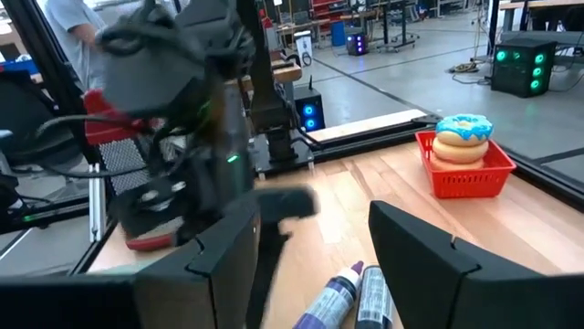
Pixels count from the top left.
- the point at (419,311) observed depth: 0.07 meters
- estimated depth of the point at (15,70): 2.30 meters
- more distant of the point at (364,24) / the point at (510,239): the point at (364,24)
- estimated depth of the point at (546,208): 0.40 meters
